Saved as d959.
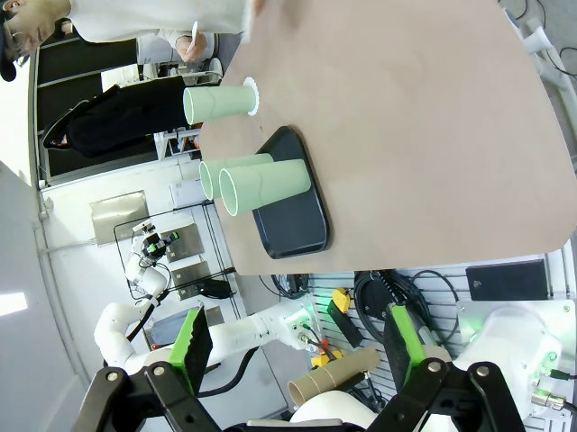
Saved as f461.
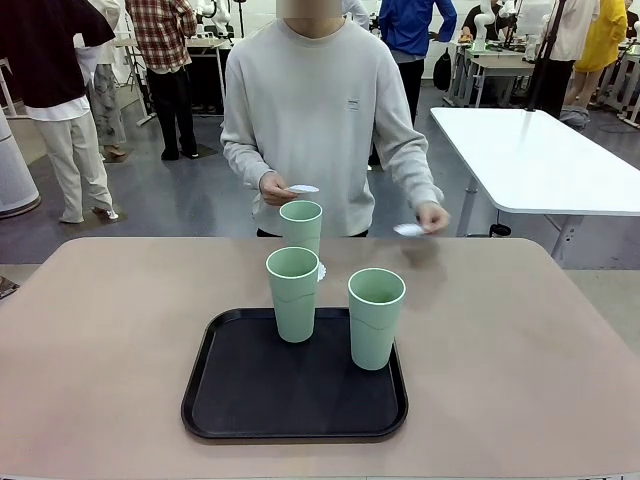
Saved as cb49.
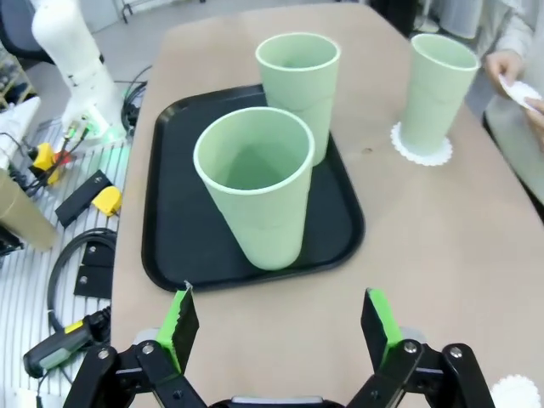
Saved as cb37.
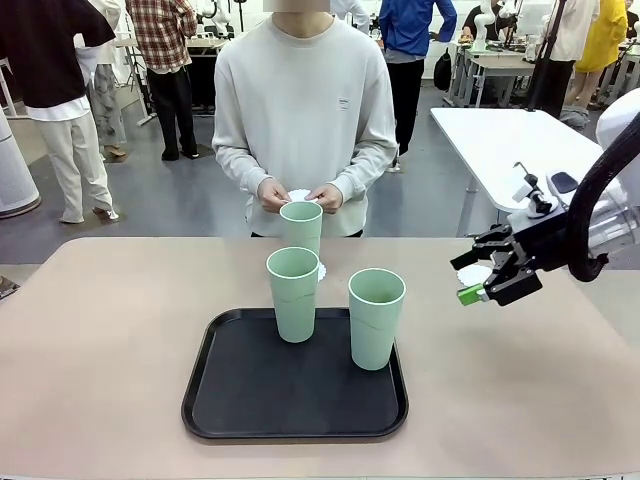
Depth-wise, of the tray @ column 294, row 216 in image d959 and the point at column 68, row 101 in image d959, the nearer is the tray @ column 294, row 216 in image d959.
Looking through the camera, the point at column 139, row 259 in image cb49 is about 0.35 meters away.
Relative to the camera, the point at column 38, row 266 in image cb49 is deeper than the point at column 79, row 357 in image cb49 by 0.10 meters.
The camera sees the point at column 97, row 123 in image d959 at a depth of 2.08 meters.
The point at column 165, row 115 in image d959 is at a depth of 2.30 meters.
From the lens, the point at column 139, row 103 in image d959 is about 2.15 meters away.
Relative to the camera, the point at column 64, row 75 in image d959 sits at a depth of 3.67 meters.
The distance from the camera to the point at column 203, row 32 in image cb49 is 0.67 meters.
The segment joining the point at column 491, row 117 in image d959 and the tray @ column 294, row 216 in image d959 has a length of 0.49 meters.
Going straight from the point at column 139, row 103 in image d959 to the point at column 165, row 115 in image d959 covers 0.23 meters.
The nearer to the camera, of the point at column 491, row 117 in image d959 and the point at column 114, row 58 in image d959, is the point at column 491, row 117 in image d959.
